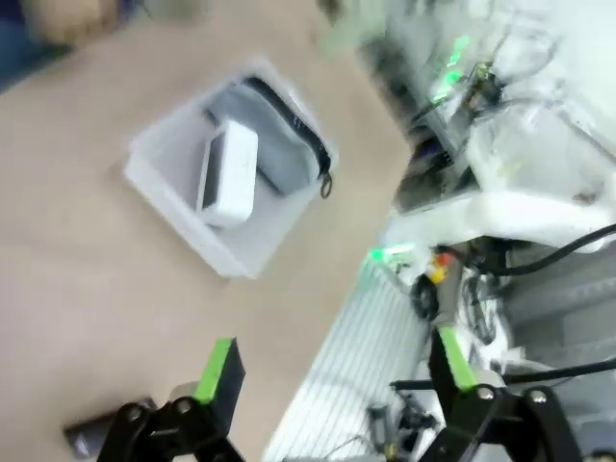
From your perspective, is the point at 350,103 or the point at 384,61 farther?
the point at 384,61

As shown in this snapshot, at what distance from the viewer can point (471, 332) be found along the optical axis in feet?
3.472

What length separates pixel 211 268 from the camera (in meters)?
0.456

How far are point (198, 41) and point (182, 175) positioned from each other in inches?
10.30

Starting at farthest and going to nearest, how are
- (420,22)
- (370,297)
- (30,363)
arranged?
(420,22) > (370,297) > (30,363)

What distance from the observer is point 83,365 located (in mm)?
306

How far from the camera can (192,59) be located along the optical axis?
501 millimetres

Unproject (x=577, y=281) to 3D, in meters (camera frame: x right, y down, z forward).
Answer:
(2.719, 0.458, 2.768)

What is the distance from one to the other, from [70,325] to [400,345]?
0.860m

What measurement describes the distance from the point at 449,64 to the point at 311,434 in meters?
1.940

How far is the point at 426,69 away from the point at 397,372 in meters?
1.544

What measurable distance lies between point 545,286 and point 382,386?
3143mm

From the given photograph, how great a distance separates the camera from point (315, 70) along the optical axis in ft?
2.375

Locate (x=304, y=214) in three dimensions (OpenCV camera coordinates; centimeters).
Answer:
(-0.6, -3.8, 59.7)

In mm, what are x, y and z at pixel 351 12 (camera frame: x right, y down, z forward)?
(96, -492, 654)

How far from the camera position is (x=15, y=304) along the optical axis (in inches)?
10.57

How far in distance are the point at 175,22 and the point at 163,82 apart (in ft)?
0.466

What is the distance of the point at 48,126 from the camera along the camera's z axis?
0.330 meters

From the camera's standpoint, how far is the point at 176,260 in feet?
1.382

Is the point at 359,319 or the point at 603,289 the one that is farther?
the point at 603,289

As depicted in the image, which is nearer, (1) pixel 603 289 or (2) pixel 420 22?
(2) pixel 420 22

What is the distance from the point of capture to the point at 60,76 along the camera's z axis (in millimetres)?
345

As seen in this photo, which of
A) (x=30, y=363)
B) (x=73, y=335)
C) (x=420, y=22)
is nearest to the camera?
(x=30, y=363)
